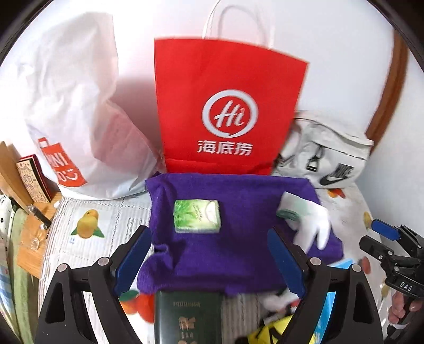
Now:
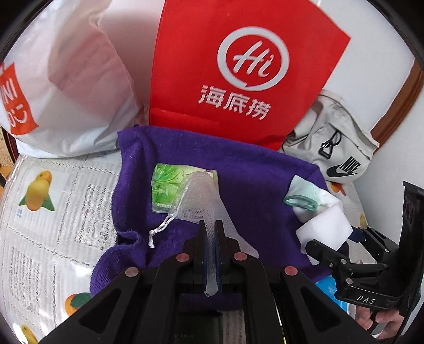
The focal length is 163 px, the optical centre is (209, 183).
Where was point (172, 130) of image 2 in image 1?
[183, 174]
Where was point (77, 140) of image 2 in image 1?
[116, 189]
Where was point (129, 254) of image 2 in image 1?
[162, 259]
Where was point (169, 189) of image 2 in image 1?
[185, 217]
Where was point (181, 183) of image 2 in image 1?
[193, 212]
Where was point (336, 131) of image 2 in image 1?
[319, 146]
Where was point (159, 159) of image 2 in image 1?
[177, 196]
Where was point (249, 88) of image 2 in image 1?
[231, 136]
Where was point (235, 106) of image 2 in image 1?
[225, 150]
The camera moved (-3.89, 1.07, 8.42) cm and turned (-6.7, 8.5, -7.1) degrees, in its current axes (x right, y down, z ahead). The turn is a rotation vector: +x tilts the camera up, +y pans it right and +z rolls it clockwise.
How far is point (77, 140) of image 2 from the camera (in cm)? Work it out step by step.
Match in image 1: (116, 189)
Lens distortion: too large to triangulate
Estimated depth ≈ 14.6 cm
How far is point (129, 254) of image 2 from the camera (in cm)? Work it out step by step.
Match in image 1: (162, 259)
Lens distortion: too large to triangulate
Estimated depth ≈ 12.0 cm
